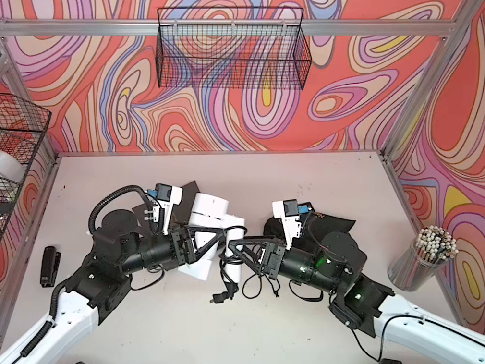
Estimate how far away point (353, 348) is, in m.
0.826
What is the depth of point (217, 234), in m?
0.649
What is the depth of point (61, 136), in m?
1.206
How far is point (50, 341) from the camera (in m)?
0.475
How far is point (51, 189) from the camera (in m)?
1.133
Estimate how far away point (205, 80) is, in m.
1.066
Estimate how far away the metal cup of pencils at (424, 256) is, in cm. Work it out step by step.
Edges: (402, 278), (447, 233)
Actual span ≈ 15.5 cm
Span in the image = √((447 − 402)² + (278 − 233)²) = 64 px
Focal length ≈ 350 px
Distance from the camera = focal length × actual span / span in the image = 350 × 15.5 / 64 = 84.8 cm
